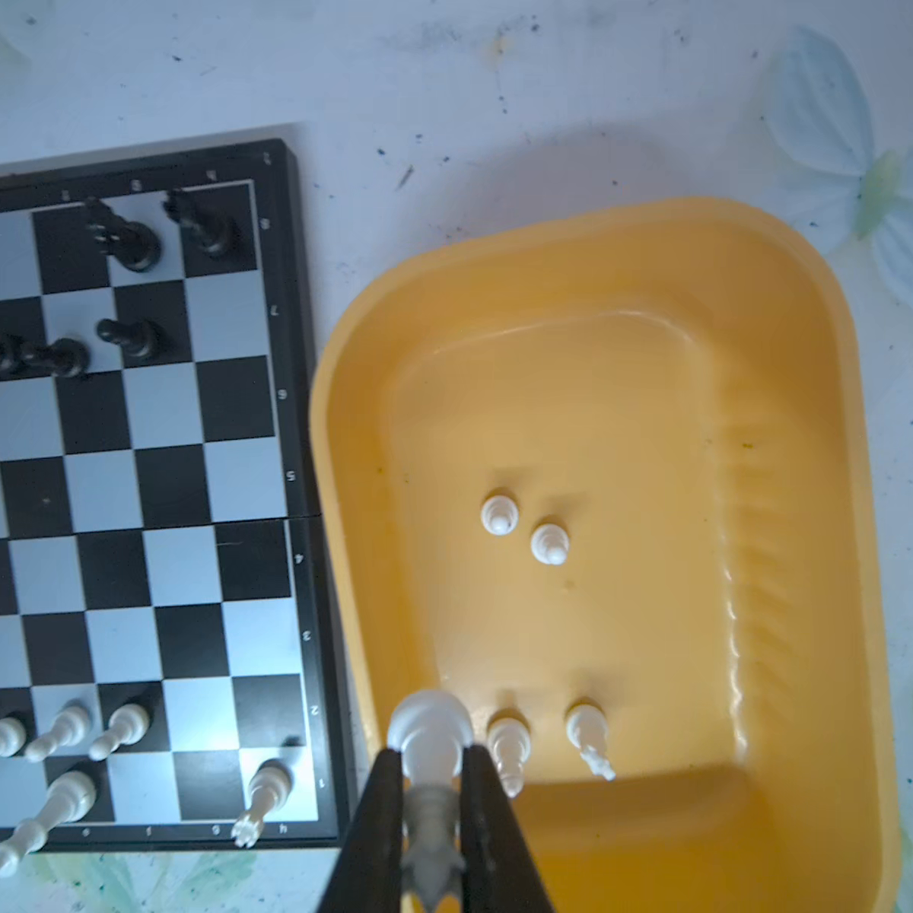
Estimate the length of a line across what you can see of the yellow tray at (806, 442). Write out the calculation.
Physical size ≈ 16.4 cm
Opposite edges: (338, 596), (875, 546)
Size in pixels = √((875 − 338)² + (596 − 546)²) = 539 px
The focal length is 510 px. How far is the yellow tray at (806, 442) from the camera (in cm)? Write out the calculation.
Depth = focal length × physical size ÷ size in pixels = 510 × 16.4 ÷ 539 = 15.5 cm
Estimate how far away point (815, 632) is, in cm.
17.8
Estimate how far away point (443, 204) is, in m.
0.216
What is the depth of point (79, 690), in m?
0.233
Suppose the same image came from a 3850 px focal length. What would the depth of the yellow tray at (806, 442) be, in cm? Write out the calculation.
Depth = focal length × physical size ÷ size in pixels = 3850 × 16.4 ÷ 539 = 117.1 cm
